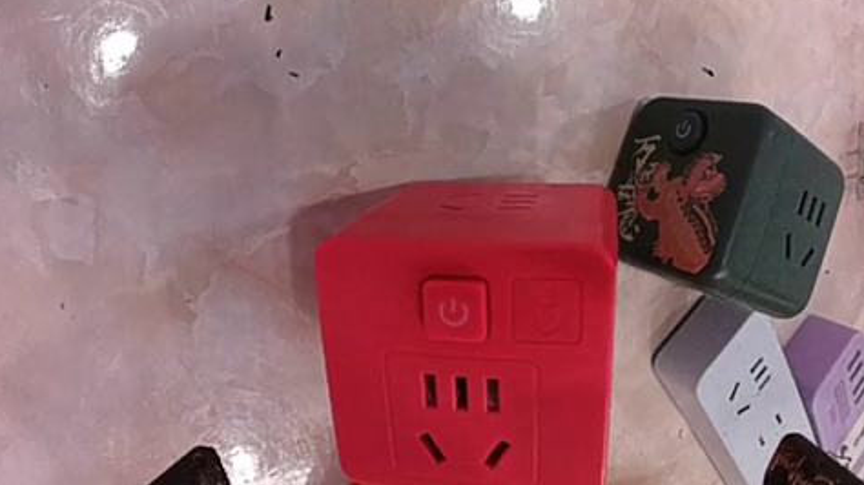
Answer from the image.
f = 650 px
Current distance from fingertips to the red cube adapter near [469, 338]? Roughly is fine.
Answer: roughly 0.03 m
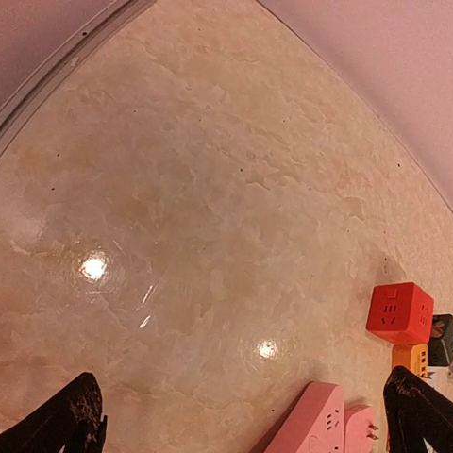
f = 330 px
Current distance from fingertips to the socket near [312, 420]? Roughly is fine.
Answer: roughly 0.21 m
